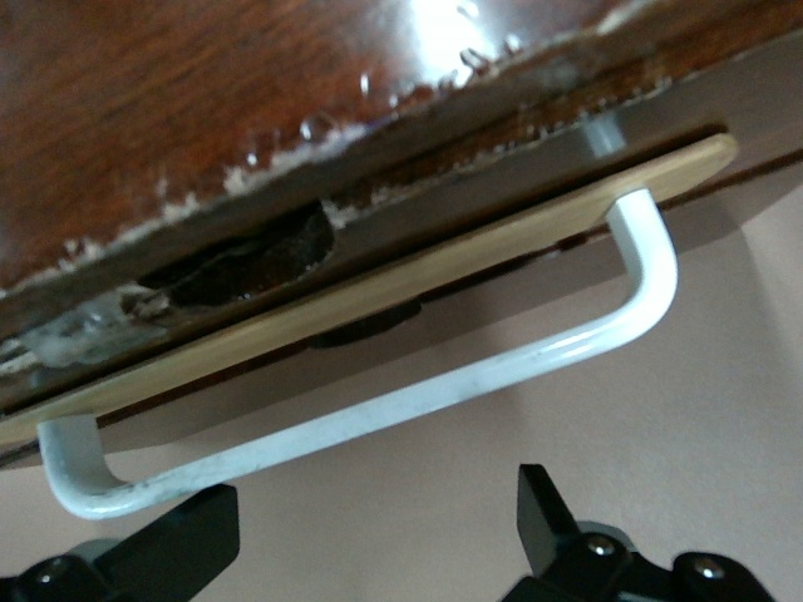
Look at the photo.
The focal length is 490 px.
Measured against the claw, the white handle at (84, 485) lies left.
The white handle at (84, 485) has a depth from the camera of 5 inches.
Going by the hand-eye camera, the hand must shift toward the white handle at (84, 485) up.
